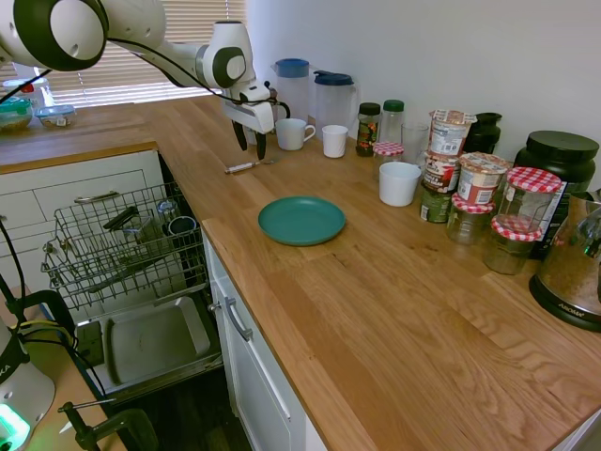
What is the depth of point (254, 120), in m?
0.94
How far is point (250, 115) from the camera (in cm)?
94.3
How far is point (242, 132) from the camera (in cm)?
106.0
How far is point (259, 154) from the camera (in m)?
1.02
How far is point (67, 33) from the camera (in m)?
0.44
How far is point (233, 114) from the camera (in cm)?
101.1
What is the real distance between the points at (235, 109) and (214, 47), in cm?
21.1
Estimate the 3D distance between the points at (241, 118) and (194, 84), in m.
0.17
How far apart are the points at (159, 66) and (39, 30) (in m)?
0.39
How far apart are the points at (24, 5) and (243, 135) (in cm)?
66.3
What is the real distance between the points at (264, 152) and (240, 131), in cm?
10.0
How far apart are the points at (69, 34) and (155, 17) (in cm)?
19.1
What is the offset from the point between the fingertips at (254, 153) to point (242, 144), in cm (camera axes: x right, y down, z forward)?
-3.4, -2.9, 0.8
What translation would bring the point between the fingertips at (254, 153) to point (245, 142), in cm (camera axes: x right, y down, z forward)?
-2.7, -3.6, 1.2
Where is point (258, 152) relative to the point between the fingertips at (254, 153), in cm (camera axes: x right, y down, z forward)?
1.9, 0.7, -4.9
